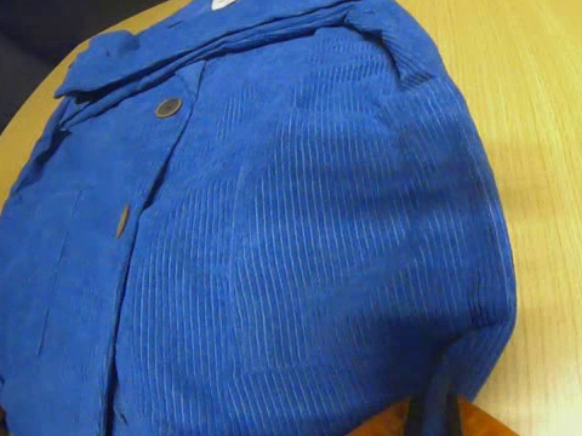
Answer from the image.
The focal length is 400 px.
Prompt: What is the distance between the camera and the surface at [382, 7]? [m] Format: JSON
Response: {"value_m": 0.273}

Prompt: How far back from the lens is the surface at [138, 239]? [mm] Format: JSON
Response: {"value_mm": 211}

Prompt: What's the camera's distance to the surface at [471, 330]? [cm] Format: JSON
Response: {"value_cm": 13.4}

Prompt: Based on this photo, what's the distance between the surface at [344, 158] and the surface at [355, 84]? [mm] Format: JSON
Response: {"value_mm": 72}

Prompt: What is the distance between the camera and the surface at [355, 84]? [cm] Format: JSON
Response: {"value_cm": 23.0}

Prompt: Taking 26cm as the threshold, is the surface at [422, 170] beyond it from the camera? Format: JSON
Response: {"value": false}

